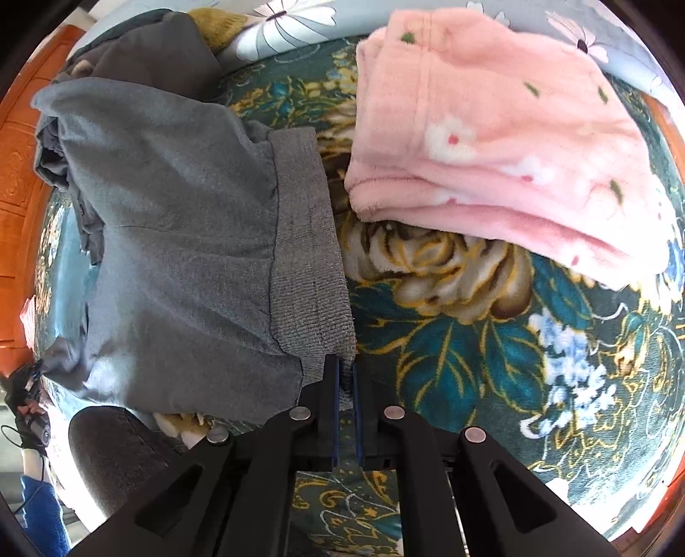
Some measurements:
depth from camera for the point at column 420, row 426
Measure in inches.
2.8 inches
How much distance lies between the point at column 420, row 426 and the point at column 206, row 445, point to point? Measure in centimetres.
6.4 centimetres
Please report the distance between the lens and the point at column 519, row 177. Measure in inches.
4.5 inches
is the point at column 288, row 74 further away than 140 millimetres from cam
yes
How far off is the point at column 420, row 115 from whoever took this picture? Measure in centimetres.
10.5 centimetres
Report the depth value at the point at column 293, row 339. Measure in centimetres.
14.1 centimetres
